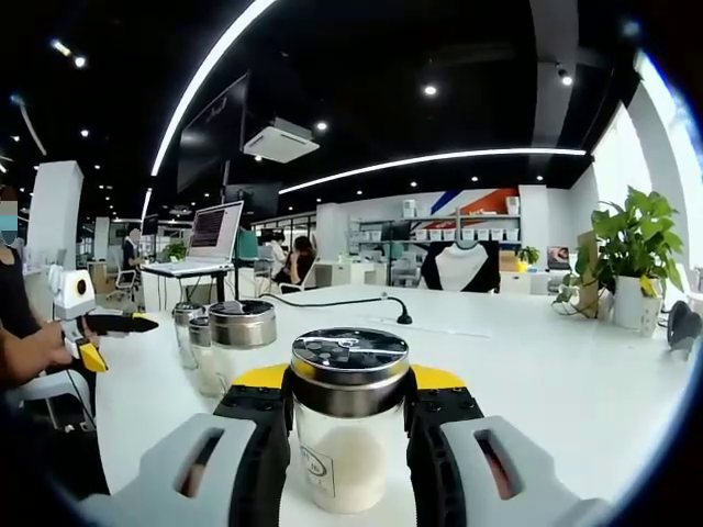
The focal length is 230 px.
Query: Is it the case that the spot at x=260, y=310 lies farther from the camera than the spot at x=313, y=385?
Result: Yes
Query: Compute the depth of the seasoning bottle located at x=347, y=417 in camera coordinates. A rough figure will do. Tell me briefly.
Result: The range from the camera to the seasoning bottle located at x=347, y=417 is 0.08 m.
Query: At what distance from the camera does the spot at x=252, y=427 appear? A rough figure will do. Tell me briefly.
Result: The estimated depth of the spot at x=252, y=427 from the camera is 0.05 m.
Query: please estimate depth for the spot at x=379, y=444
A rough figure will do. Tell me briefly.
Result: Along the camera's viewing axis, the spot at x=379, y=444 is 0.08 m out.
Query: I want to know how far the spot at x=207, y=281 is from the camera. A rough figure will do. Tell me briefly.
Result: The depth of the spot at x=207, y=281 is 1.02 m.
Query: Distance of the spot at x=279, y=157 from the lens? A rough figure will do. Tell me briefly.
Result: The z-distance from the camera to the spot at x=279, y=157 is 3.32 m.
